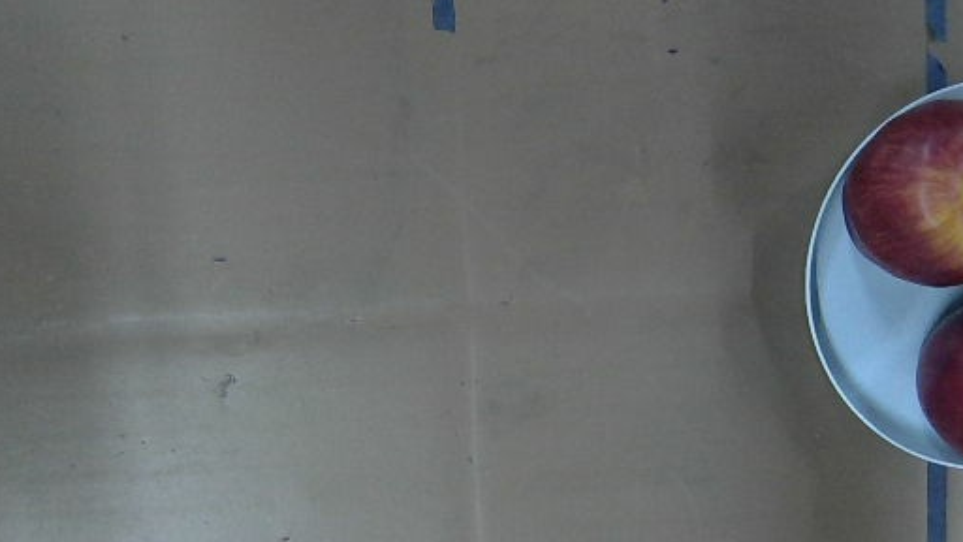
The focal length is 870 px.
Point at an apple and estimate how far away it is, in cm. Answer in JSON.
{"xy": [943, 189], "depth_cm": 35.2}
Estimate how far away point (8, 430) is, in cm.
42.6
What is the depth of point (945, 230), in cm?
35.4
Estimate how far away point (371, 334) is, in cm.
42.5
